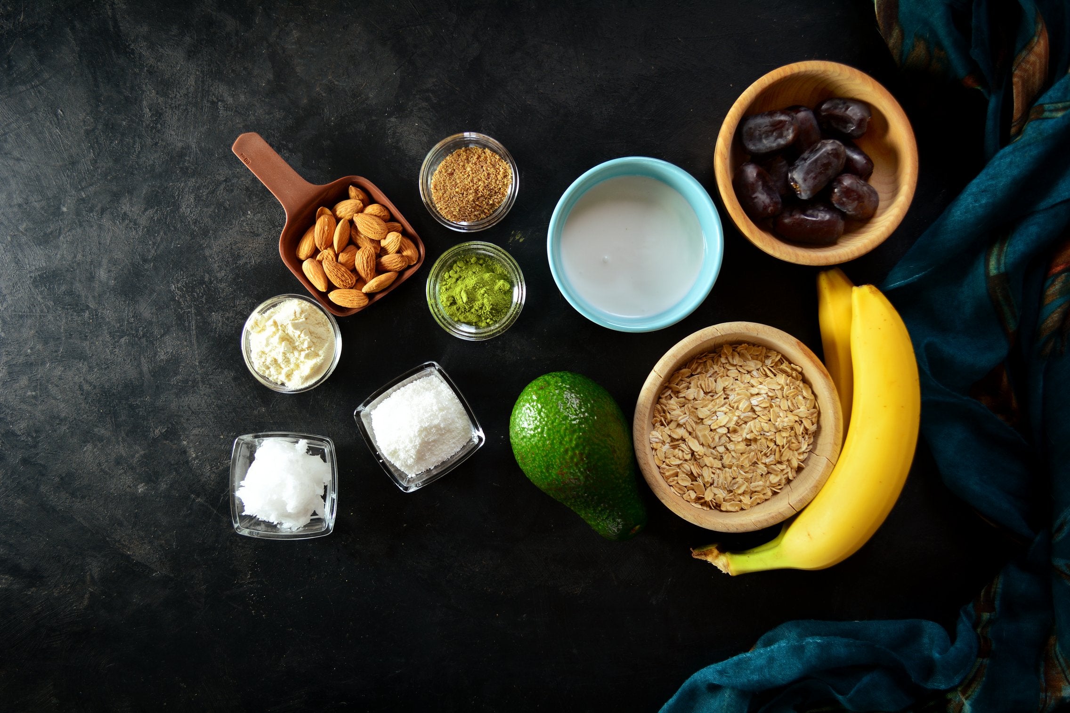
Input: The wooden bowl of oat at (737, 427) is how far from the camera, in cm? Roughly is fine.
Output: 42 centimetres or so.
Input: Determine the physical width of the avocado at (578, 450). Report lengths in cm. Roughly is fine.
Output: The avocado at (578, 450): about 7 centimetres.
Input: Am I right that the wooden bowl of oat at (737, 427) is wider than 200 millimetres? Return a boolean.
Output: False
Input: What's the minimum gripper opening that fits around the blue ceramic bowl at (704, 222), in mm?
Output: About 113 millimetres across.
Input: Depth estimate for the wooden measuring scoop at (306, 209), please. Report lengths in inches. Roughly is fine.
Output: Maybe 18 inches.
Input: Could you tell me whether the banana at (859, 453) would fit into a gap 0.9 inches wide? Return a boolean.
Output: False
